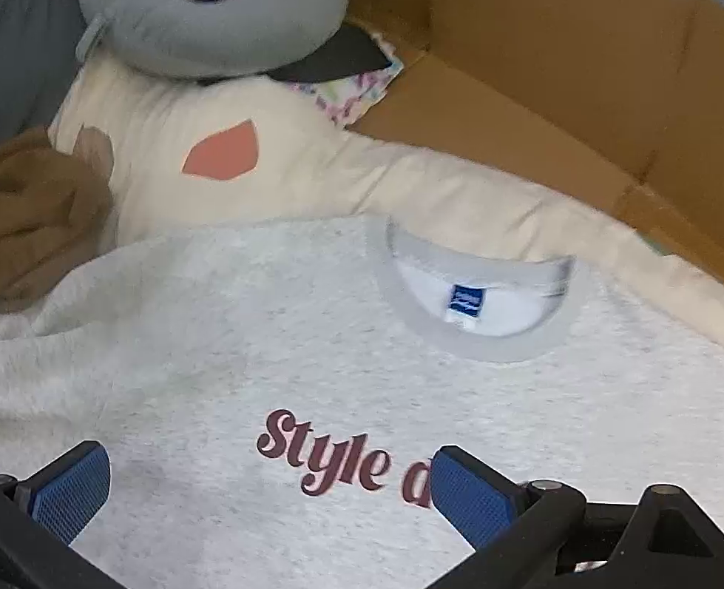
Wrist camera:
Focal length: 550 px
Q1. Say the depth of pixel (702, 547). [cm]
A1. 7.1 cm

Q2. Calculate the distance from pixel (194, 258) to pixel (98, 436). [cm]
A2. 18.0 cm

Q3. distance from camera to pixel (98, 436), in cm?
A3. 42.0 cm

